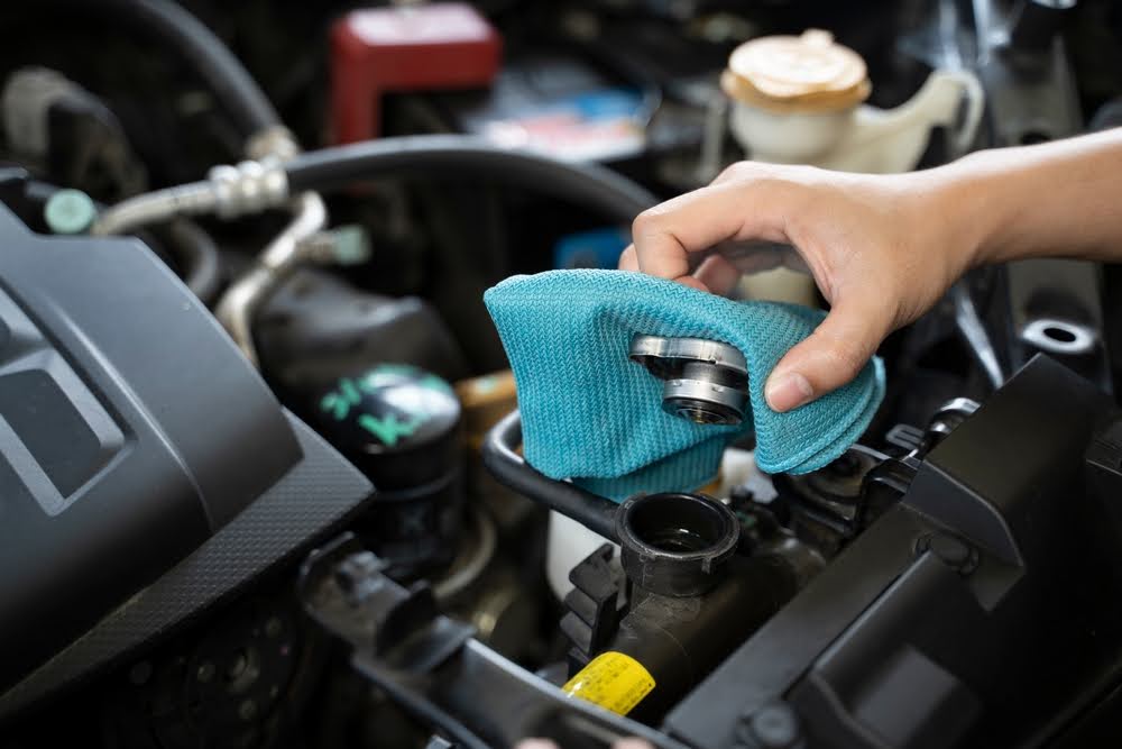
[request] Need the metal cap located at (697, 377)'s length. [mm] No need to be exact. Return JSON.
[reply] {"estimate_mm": 50}
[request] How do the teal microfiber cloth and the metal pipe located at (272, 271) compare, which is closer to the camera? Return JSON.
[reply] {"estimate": "teal microfiber cloth"}
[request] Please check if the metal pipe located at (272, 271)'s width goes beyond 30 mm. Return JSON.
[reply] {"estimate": false}
